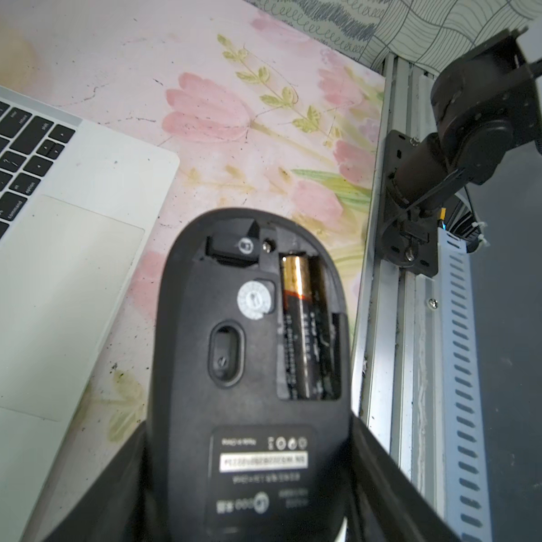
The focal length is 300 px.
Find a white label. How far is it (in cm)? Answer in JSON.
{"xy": [259, 460], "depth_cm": 7.3}
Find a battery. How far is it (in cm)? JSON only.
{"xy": [301, 322], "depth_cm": 9.0}
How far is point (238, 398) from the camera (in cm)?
7.7
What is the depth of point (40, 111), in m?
0.272
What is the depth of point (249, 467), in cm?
7.2
